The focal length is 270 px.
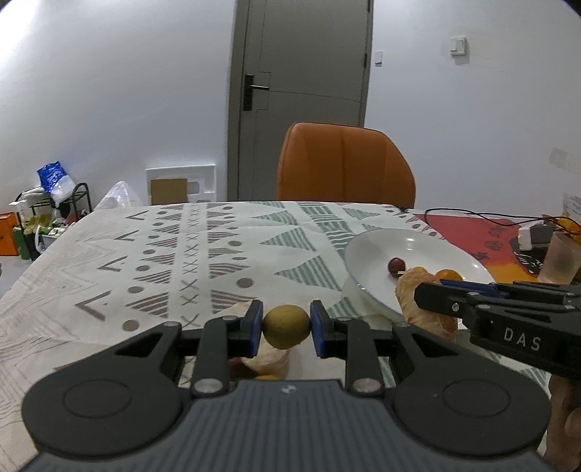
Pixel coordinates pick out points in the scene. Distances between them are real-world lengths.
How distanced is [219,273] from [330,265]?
0.141 m

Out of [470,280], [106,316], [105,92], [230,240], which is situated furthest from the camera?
[105,92]

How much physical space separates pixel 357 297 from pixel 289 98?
5.010 feet

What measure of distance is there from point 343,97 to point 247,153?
0.725 m

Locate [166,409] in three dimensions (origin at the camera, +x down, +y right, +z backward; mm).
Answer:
(37, -27, -47)

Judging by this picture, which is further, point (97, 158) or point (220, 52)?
point (97, 158)

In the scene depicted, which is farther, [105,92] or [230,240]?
[105,92]

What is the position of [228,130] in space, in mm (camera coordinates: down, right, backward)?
(-678, -361, -1514)

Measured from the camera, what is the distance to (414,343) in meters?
0.077

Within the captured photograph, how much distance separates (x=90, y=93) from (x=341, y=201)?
1669 mm

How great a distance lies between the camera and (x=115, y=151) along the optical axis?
1.395 m

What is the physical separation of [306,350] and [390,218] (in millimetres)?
373

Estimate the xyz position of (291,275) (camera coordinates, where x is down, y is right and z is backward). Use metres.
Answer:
(0.039, 0.003, -0.319)

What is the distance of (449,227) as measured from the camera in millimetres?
524

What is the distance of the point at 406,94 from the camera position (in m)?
1.175

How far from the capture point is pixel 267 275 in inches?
12.35

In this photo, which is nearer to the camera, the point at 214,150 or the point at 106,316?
the point at 106,316

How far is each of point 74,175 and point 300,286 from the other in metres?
1.884

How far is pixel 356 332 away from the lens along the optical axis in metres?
0.092

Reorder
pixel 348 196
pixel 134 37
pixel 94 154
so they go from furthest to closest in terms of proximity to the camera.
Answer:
pixel 94 154, pixel 134 37, pixel 348 196

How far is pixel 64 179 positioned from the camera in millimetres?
1288

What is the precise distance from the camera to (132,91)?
4.109 ft

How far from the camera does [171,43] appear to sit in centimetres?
117.0
